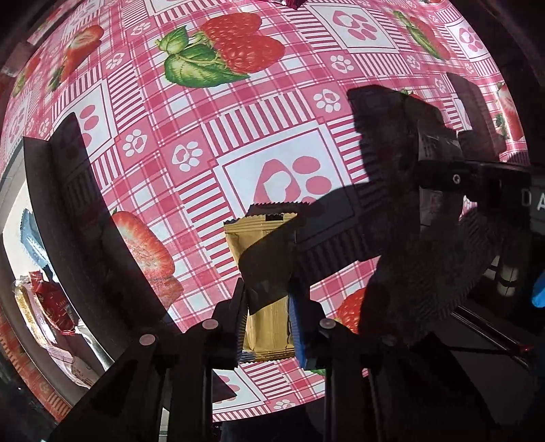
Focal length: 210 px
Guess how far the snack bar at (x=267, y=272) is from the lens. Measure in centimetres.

11.0cm.

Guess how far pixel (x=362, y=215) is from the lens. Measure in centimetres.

12.8cm.

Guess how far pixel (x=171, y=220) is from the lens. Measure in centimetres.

11.8cm.

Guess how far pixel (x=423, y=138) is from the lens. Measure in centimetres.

12.3cm.

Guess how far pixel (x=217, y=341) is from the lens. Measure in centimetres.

7.3cm.

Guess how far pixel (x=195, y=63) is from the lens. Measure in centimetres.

10.2cm.

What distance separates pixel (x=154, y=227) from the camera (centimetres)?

11.8cm.

